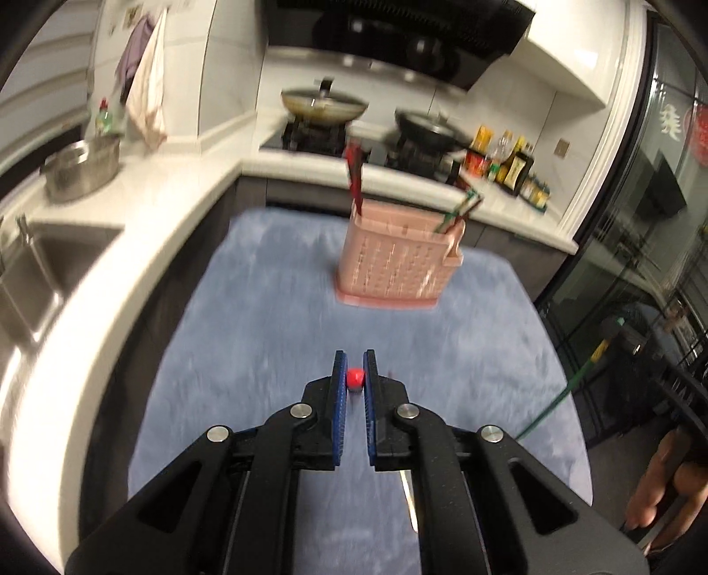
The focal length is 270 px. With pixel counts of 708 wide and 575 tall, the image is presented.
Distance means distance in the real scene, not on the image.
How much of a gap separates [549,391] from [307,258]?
0.519 m

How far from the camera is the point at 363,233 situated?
1.143ft

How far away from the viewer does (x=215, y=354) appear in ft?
1.032

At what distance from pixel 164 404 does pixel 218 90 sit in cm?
83.6

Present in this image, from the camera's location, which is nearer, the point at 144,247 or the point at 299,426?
the point at 299,426

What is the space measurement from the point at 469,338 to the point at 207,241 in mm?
593

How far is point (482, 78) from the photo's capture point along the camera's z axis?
89.7 cm

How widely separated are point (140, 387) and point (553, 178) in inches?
64.99

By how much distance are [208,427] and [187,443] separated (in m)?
0.034

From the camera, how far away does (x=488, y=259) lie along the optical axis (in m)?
0.649

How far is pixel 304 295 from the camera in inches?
16.64

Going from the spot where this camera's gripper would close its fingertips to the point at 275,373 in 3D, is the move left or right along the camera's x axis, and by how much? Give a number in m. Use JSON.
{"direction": "left", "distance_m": 0.099}

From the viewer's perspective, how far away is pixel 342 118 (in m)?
0.780

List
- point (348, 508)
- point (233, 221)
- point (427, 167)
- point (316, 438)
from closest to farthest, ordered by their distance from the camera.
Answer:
point (316, 438) → point (348, 508) → point (233, 221) → point (427, 167)

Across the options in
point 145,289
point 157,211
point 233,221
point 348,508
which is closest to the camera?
point 348,508

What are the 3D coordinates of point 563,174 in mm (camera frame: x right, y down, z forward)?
(1001, -541, 930)

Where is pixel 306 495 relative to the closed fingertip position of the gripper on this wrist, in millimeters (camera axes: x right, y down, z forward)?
(-51, 185, 91)

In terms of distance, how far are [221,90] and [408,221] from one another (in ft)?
2.418

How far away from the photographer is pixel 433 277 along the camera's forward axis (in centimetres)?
41.9

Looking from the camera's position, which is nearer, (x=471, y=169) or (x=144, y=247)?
(x=144, y=247)

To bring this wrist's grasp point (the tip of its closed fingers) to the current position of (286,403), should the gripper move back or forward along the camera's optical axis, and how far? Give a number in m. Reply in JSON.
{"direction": "forward", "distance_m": 0.165}

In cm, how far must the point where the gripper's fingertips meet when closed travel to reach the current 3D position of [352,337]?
26.0

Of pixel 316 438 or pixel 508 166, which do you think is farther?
pixel 508 166

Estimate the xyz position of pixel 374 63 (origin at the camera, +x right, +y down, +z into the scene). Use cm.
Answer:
(8.2, -92.0, 84.0)

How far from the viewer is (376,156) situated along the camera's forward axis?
88.6 centimetres

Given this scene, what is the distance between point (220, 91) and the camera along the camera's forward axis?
0.599 metres

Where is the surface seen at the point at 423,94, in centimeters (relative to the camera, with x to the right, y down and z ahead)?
(31.5, -88.0, 98.9)
